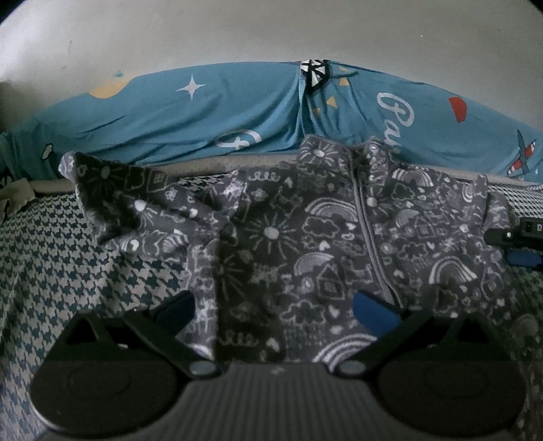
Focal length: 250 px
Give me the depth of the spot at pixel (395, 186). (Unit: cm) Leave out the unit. 33.0
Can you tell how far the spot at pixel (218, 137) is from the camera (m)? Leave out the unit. 0.387
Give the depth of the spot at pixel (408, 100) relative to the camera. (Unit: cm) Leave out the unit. 37.7
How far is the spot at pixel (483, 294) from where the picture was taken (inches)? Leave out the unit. 8.3
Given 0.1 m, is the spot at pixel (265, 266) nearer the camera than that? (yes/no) No
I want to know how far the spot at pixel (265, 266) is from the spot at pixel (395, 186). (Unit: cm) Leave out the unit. 22.3
